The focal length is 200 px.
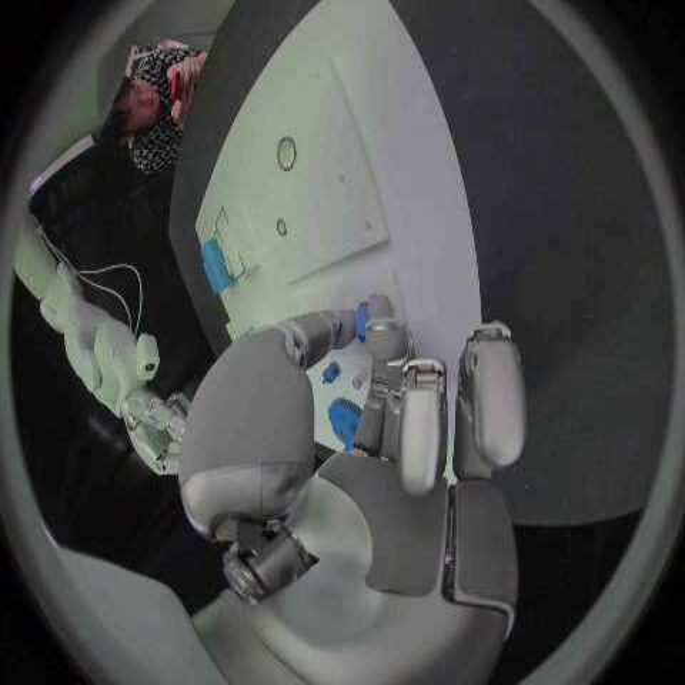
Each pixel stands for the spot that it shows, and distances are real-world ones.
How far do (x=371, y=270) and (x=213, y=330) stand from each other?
1.535 feet

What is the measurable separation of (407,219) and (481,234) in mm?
44

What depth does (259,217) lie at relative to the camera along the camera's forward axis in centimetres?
16.2

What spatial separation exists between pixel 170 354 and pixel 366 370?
0.79m

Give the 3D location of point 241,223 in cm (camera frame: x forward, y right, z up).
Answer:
(17.8, -11.2, 10.4)

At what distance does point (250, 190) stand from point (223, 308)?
9.13 inches

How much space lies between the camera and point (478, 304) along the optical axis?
10.1 cm

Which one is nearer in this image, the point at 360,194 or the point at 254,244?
the point at 360,194

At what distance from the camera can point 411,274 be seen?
0.381 feet

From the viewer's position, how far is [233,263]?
197 mm

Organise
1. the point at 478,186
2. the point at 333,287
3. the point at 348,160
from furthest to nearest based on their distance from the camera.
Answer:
the point at 333,287 > the point at 348,160 > the point at 478,186

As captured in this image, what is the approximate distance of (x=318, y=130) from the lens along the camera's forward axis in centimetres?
9.9

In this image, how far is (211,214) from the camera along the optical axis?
0.22 metres

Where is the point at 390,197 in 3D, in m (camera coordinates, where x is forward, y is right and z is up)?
(0.102, 0.027, 0.070)

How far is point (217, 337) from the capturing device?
430 mm

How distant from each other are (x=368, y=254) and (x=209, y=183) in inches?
9.85

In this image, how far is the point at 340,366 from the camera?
19.8 centimetres

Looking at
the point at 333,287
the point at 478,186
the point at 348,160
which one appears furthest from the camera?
the point at 333,287

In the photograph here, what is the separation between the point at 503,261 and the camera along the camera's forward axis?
3.32 inches

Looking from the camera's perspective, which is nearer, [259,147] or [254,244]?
[259,147]

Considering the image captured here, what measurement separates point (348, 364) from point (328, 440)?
151mm

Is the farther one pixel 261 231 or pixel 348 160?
pixel 261 231

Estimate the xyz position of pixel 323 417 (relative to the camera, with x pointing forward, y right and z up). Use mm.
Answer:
(270, -31, -85)
